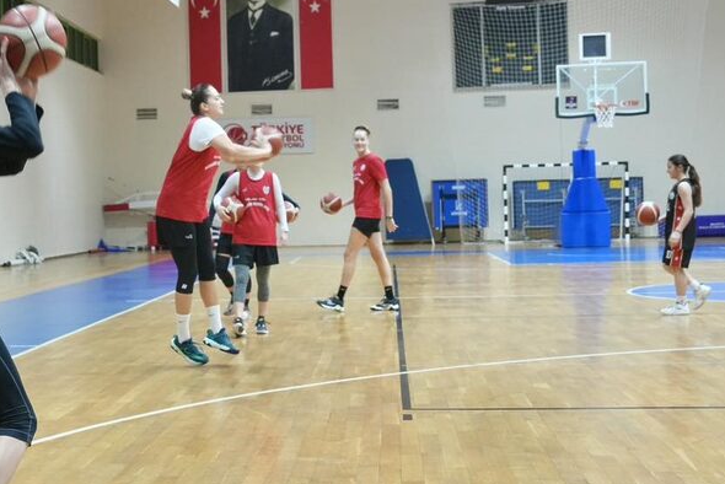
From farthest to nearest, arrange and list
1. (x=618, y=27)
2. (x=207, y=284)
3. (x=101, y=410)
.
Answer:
(x=618, y=27) > (x=207, y=284) > (x=101, y=410)

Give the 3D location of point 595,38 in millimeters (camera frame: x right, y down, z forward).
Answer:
(4991, -4374, 24496)

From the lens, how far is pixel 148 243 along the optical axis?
1078 inches

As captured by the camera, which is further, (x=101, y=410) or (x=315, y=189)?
(x=315, y=189)

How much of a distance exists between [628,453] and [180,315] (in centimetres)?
386

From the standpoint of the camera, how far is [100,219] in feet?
90.8

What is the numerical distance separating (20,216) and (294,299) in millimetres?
10658

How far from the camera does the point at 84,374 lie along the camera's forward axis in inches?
301

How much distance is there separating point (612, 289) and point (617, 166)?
14.3 metres

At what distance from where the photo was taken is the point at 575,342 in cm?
906

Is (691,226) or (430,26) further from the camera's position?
(430,26)

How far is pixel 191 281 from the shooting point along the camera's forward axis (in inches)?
313

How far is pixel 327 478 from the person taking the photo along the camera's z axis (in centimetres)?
470

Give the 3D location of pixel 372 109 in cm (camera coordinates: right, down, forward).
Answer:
(24, -326, 2751)

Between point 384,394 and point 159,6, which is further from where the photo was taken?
point 159,6

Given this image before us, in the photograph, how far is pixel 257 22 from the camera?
89.7 ft

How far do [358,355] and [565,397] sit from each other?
2224 mm

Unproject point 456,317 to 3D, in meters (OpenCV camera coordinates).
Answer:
(0.93, 0.75, 11.05)

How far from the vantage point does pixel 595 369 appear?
7.67m

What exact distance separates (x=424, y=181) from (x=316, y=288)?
13085 millimetres

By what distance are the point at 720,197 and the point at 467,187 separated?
6070mm

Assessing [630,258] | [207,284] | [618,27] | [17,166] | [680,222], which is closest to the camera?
[17,166]

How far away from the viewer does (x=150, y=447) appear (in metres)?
5.31
